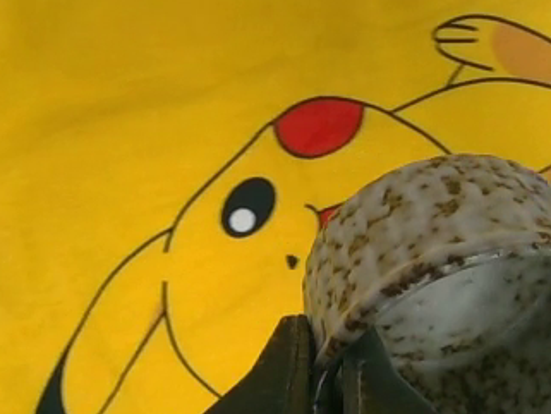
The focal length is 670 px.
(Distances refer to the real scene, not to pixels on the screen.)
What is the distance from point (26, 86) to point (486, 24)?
188mm

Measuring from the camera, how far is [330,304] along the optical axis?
12.4 centimetres

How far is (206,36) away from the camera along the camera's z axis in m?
0.260

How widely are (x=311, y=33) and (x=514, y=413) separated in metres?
0.171

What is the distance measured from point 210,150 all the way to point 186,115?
0.056 ft

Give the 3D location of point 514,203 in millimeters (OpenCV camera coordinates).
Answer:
(44, -1, 121)

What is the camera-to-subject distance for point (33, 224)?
0.872 feet

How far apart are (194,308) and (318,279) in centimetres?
17.2

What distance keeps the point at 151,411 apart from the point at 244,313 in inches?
2.49

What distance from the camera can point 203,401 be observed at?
0.317 meters

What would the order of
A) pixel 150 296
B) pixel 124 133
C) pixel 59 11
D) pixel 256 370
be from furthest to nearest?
1. pixel 150 296
2. pixel 124 133
3. pixel 59 11
4. pixel 256 370

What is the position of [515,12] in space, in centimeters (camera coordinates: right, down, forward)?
(10.6, -8.5, 29.1)

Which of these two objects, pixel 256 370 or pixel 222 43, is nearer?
pixel 256 370

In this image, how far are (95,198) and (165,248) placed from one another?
0.036 meters

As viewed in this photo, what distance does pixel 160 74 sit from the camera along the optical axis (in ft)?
0.853

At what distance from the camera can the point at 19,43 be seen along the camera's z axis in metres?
0.243

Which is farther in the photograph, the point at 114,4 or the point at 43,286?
the point at 43,286

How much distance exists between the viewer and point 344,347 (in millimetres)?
113

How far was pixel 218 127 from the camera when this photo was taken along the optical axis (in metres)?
0.273

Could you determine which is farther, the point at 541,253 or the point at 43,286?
the point at 43,286

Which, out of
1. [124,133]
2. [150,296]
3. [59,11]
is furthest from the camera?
[150,296]

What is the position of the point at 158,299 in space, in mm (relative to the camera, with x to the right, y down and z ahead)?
(-50, 40, 292)

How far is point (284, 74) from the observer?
10.75 inches
